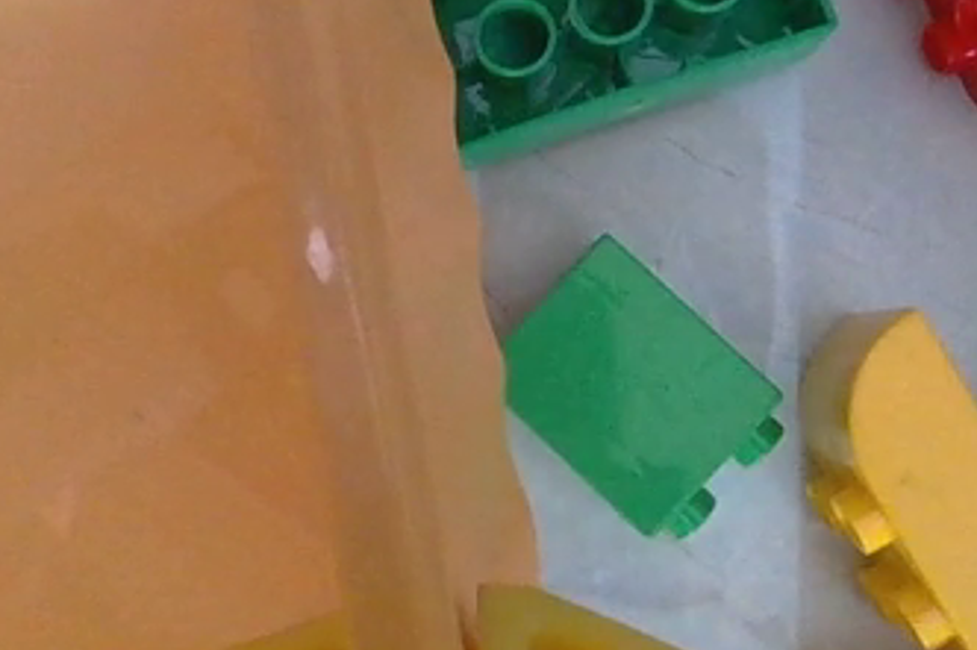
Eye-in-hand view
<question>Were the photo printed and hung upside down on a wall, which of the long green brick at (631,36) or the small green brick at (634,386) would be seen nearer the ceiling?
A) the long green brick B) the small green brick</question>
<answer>B) the small green brick</answer>
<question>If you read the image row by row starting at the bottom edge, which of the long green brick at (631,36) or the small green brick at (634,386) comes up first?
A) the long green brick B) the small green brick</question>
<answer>B) the small green brick</answer>
